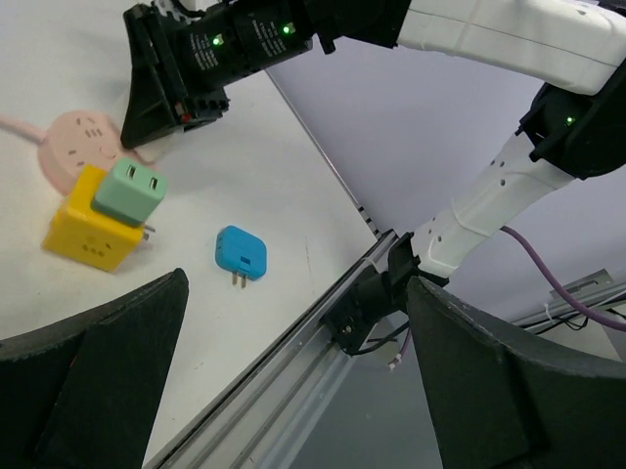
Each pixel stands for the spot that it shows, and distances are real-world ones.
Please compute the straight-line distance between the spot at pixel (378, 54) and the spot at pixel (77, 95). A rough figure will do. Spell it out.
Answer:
Twenty-one inches.
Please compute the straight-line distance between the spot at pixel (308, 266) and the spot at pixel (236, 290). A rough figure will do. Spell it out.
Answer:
Six inches.
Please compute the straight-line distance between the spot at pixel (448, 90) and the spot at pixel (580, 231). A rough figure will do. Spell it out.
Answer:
Fourteen inches.
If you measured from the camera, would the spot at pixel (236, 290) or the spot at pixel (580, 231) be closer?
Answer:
The spot at pixel (236, 290).
